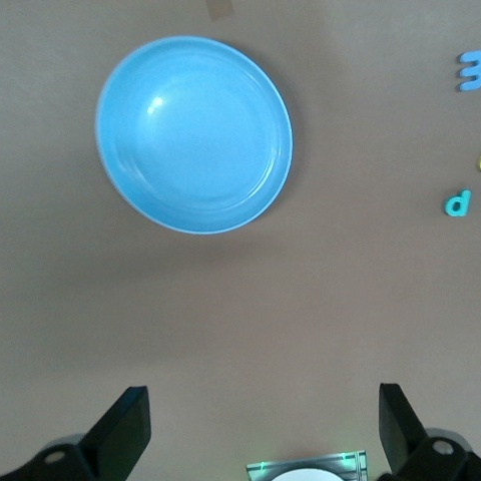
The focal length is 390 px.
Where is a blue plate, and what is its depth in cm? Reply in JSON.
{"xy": [194, 130], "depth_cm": 41.1}
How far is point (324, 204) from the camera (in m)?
0.453
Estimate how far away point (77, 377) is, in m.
0.547
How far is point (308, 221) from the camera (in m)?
0.461
